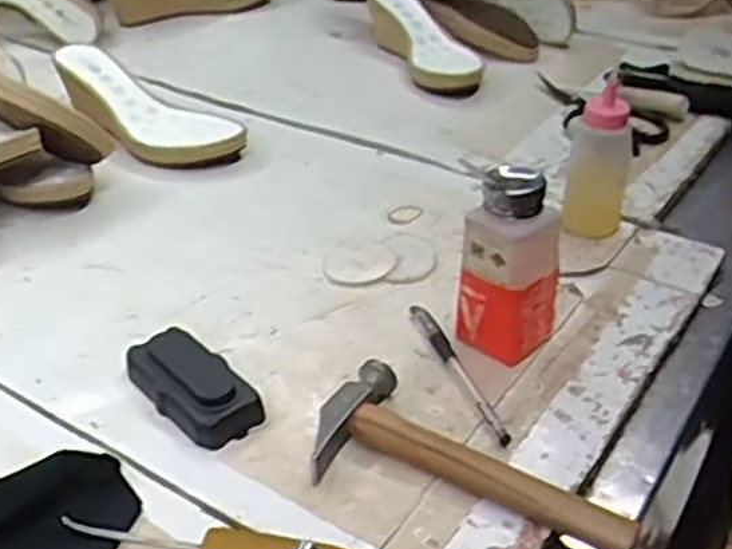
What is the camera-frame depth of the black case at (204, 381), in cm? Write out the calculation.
Edge pixels: (141, 343), (242, 438)
True size across the view: about 9.3 cm
Apparent size = sqrt((242 - 141)^2 + (438 - 343)^2) = 139 px
Focal length: about 850 px
Depth = focal length * true size / apparent size = 850 * 9.3 / 139 = 56.9 cm
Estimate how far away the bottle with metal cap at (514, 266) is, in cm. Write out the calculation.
Edge pixels: (522, 166), (503, 365)
True size across the view: about 13.5 cm
Apparent size = sqrt((522 - 503)^2 + (365 - 166)^2) = 200 px
Depth = focal length * true size / apparent size = 850 * 13.5 / 200 = 57.4 cm
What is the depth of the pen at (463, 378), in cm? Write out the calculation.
Edge pixels: (413, 305), (510, 442)
True size across the view: about 11.7 cm
Apparent size = sqrt((510 - 413)^2 + (442 - 305)^2) = 168 px
Depth = focal length * true size / apparent size = 850 * 11.7 / 168 = 59.2 cm
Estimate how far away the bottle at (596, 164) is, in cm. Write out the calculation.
Edge pixels: (613, 71), (586, 238)
True size across the view: about 14.1 cm
Apparent size = sqrt((613 - 586)^2 + (238 - 71)^2) = 169 px
Depth = focal length * true size / apparent size = 850 * 14.1 / 169 = 70.9 cm
